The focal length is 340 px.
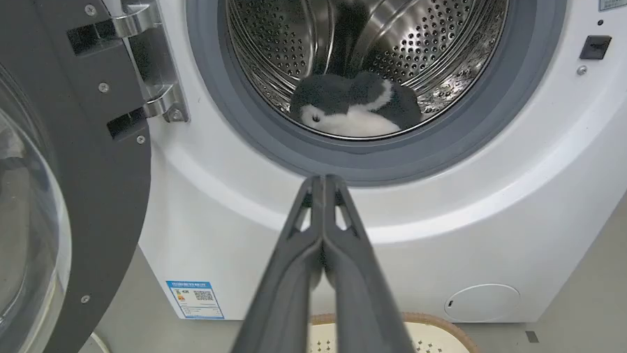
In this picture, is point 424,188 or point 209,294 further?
point 209,294

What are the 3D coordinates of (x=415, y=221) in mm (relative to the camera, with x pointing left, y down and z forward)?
(-130, 59, 441)

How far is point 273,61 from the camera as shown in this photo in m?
0.414

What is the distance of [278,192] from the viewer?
1.418 ft

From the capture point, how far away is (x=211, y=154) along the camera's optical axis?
0.401 metres

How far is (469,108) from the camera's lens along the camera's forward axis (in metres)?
0.377

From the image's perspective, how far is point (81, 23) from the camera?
0.248m

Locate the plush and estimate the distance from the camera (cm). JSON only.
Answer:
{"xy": [352, 109], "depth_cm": 44.4}

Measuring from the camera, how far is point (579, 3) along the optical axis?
27.3cm

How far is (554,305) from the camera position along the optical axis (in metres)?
0.603

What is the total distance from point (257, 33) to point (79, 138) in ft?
0.701

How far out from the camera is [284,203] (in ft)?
1.450

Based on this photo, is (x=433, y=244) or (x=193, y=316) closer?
(x=433, y=244)

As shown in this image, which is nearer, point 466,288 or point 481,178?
point 481,178

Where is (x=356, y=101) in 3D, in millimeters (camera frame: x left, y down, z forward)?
(-54, -97, 437)

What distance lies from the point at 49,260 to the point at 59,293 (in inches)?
1.04

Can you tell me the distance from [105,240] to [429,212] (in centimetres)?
35.5

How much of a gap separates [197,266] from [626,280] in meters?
0.794
